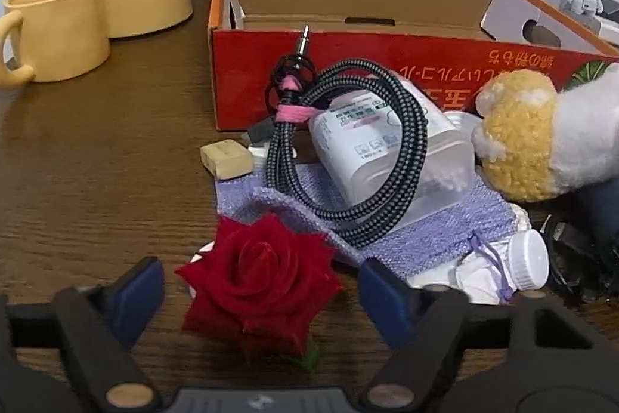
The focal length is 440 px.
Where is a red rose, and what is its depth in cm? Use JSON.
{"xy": [266, 278], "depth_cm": 15.0}
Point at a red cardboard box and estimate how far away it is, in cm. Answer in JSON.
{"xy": [481, 19], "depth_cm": 47.8}
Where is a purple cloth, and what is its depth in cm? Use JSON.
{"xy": [421, 246], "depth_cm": 19.4}
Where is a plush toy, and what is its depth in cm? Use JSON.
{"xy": [541, 143], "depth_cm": 19.8}
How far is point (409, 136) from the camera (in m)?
0.17
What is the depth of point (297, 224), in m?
0.18
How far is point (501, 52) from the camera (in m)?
0.26
